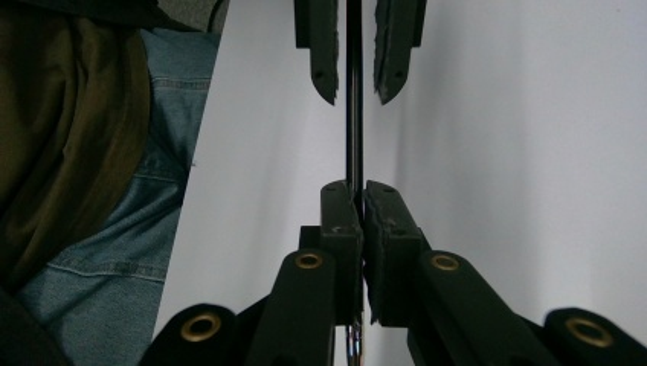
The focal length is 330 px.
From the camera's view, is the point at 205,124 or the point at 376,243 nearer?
the point at 376,243

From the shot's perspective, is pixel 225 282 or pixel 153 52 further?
pixel 153 52

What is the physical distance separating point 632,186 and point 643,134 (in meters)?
0.041

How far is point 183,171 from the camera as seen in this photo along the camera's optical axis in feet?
1.101

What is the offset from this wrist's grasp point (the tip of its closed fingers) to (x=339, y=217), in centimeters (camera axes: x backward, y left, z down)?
(3.1, 0.5, 0.2)

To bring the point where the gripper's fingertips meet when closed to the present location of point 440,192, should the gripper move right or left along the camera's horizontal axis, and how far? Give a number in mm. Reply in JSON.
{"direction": "right", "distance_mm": 67}

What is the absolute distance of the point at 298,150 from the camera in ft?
0.720

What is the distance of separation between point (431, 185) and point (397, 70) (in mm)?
136

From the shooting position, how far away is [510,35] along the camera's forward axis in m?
0.246

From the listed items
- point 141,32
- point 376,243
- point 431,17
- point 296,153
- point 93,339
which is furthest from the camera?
point 141,32

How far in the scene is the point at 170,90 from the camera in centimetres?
30.3

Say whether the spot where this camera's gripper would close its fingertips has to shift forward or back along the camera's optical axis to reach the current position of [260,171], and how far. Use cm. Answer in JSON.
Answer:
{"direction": "forward", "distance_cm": 10.3}

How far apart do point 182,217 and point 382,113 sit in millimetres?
147

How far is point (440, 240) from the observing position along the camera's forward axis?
205mm

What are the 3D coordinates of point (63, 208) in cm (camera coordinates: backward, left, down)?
(-26.8, 21.1, 2.1)

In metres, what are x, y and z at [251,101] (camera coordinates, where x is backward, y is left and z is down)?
(-0.228, 0.049, -0.056)

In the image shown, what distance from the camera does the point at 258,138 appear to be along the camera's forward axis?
0.221m

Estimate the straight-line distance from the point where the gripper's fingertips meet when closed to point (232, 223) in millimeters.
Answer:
116

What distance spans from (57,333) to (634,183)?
45.1cm

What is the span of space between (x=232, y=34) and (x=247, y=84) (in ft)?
0.141

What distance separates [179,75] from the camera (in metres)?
0.308

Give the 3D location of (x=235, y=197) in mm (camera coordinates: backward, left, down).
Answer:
(-211, 55, 9)

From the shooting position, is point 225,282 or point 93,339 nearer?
point 225,282

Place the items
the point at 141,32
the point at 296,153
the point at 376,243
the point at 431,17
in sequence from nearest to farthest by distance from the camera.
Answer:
the point at 376,243 → the point at 296,153 → the point at 431,17 → the point at 141,32

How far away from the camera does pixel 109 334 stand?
279 mm

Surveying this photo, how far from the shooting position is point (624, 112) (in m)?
0.232

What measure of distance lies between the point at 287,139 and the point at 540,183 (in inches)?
6.67
